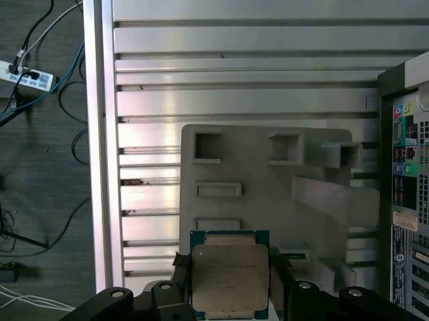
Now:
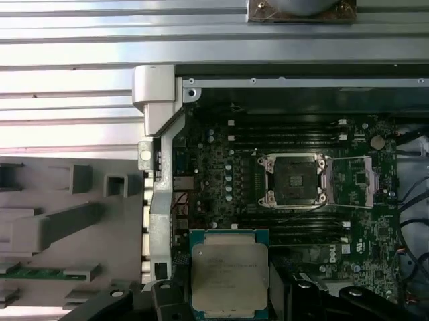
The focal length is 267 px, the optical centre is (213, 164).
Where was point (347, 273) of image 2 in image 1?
out of view
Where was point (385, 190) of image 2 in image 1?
out of view
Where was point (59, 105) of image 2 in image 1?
[252, 66]
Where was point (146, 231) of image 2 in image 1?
hidden
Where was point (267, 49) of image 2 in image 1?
out of view
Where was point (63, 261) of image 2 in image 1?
hidden
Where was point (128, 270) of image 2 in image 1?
[334, 249]
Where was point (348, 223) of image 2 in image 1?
out of view
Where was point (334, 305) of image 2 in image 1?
on the gripper
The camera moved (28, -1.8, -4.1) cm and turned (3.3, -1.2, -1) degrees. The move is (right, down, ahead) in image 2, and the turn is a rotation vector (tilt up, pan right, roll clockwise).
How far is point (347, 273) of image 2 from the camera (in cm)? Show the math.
Same point in image 1: out of view, so can't triangulate
Depth: about 36.3 cm
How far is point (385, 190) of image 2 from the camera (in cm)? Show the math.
Same point in image 1: out of view, so can't triangulate
Depth: about 35.3 cm
